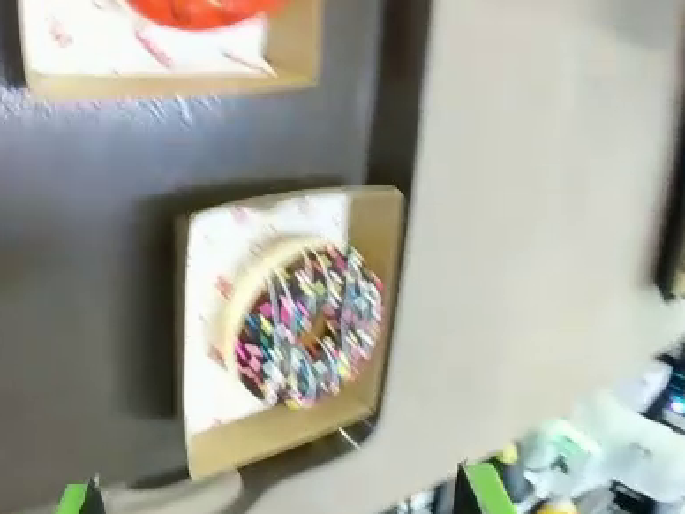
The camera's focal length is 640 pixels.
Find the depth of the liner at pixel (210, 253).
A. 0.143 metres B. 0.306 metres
B. 0.306 metres
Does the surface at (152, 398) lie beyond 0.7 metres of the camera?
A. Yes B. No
B. No
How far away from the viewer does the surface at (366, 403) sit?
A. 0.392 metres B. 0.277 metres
A. 0.392 metres
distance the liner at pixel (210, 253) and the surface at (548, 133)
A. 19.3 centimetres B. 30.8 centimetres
B. 30.8 centimetres
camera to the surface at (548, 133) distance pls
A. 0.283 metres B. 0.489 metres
B. 0.489 metres
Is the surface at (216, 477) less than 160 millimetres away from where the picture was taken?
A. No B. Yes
A. No
